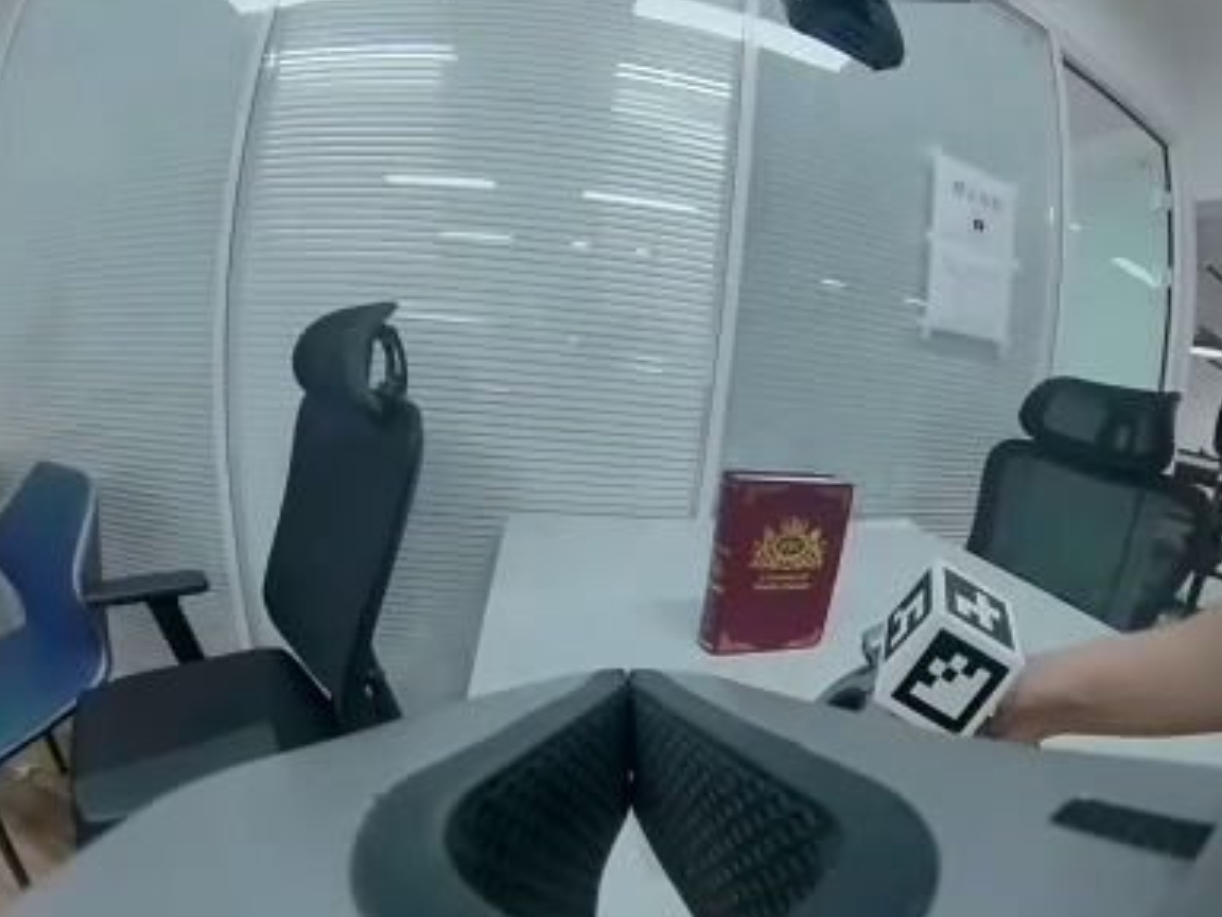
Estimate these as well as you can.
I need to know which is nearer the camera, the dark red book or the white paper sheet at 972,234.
dark red book

